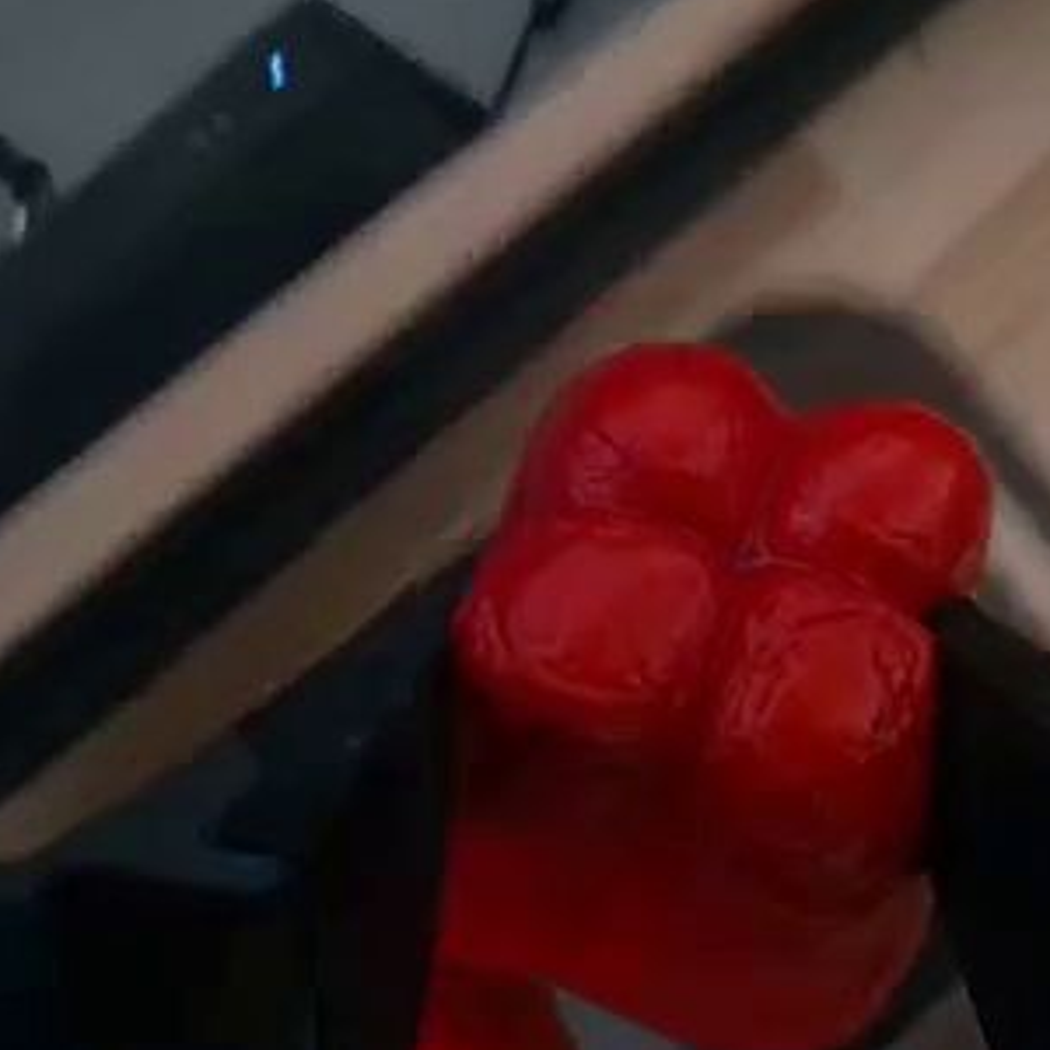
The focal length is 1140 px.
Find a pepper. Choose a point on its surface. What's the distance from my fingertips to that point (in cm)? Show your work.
Where the fingertips would meet: at (698, 650), depth ≈ 11.0 cm
Pepper: at (729, 547), depth ≈ 9.9 cm
Ahead = object depth − fingertip depth = 9.9 − 11.0 = -1.1 cm
Right of the fingertips ≈ 0.2 cm
Down from the fingertips ≈ -1.1 cm
Straight-line distance = √(ahead² + right² + down²) = √((-1.1)² + 0.2² + (-1.1)²) = 1.6 cm
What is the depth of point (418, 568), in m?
0.229
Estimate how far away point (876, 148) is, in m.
0.249
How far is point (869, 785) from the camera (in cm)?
8.8
